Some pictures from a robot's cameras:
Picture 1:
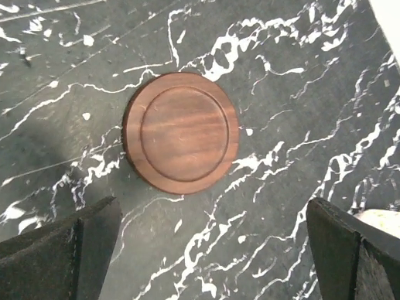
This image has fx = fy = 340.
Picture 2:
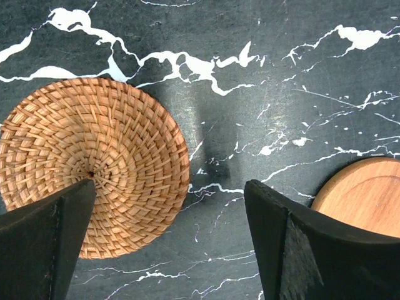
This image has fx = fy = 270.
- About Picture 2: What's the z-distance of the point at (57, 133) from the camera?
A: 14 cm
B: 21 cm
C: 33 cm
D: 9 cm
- A
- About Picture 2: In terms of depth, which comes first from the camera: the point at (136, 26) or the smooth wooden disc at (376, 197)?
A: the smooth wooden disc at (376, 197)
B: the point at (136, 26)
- B
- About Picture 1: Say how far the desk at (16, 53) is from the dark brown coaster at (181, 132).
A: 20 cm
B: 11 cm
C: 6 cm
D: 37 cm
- B
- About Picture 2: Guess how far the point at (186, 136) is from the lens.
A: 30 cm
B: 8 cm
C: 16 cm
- C
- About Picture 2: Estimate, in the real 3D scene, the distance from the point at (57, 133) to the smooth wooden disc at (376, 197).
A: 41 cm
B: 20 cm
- B
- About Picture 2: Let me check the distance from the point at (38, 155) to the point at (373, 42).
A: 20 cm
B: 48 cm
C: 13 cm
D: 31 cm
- A
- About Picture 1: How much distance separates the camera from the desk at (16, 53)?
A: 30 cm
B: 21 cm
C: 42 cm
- B
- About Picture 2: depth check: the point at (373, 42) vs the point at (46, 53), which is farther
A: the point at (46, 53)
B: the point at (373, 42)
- B
